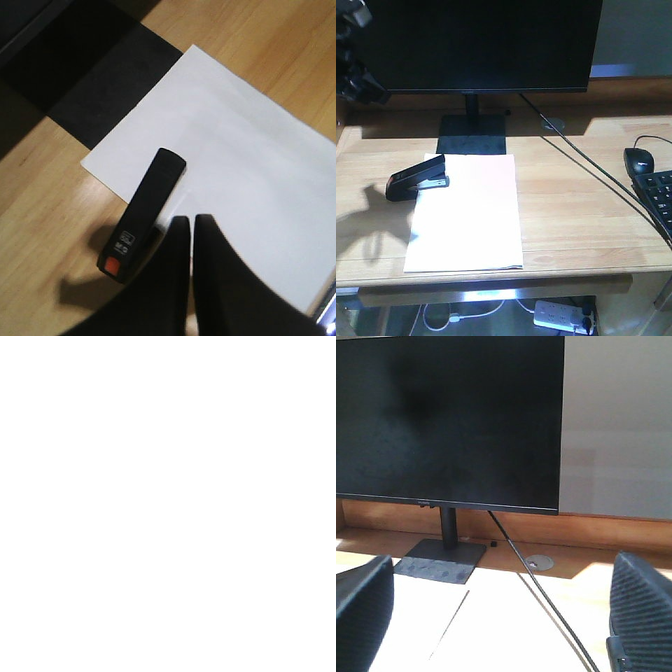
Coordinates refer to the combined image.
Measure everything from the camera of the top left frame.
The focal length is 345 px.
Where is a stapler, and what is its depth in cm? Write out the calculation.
Pixel: (142, 216)
Opposite edges: (126, 206), (155, 222)
Span in pixels = √((155 - 126)² + (222 - 206)²) = 33 px
True span ≈ 3.2 cm
Distance from the camera = focal length × true span / span in pixels = 345 × 3.2 / 33 = 33.5 cm
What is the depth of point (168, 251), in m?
0.090
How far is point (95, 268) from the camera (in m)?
0.384
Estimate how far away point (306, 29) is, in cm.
47.7
